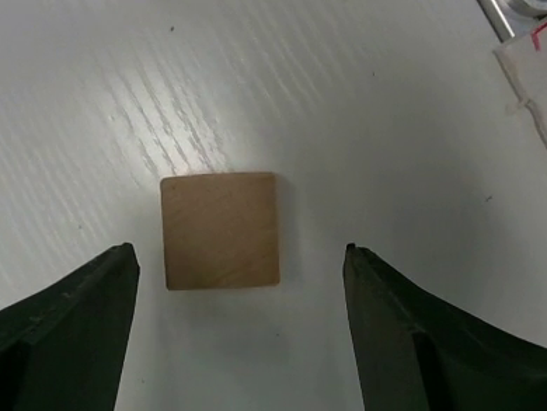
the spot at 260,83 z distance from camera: 7in
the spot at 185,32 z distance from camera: 6in
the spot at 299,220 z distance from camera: 7in
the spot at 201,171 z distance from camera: 7in
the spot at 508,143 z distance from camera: 7in
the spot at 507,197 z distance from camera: 7in
